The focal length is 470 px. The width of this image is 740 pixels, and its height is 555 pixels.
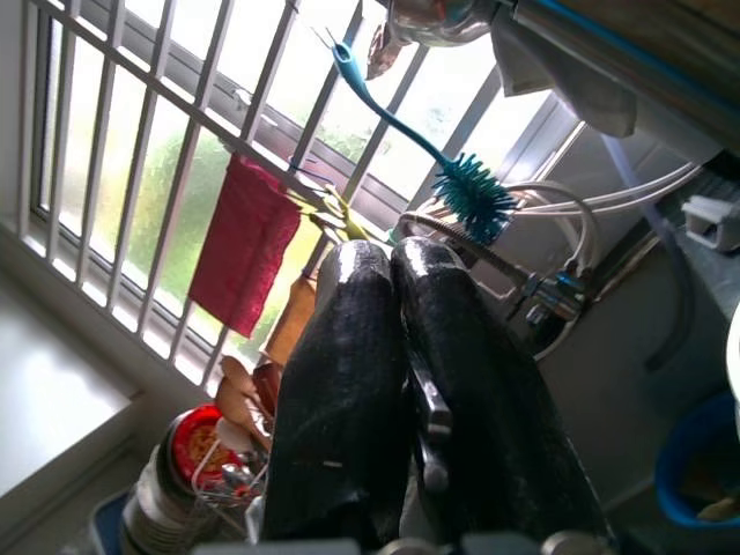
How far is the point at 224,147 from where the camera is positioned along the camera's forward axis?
796 millimetres

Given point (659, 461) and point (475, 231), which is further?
point (659, 461)

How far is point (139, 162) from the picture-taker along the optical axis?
2.917 feet

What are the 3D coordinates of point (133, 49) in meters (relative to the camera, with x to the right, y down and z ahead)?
(-0.431, -0.397, 0.836)

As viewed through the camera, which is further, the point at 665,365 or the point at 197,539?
the point at 197,539

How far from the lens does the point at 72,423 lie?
0.978 m

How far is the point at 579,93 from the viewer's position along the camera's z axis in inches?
14.67

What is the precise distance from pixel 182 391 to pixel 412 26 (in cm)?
92.1

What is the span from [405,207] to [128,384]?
2.652 feet

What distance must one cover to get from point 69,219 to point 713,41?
3.960 feet

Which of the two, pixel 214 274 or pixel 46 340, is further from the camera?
pixel 46 340

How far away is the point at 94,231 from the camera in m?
1.050

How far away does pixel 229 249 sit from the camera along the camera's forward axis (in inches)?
33.61

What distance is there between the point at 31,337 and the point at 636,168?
1247mm

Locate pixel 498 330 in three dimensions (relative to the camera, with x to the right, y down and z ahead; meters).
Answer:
(0.018, 0.009, 0.066)

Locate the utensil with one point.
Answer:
(427, 407)

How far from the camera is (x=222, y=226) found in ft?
2.765

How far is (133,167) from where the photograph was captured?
2.937 ft
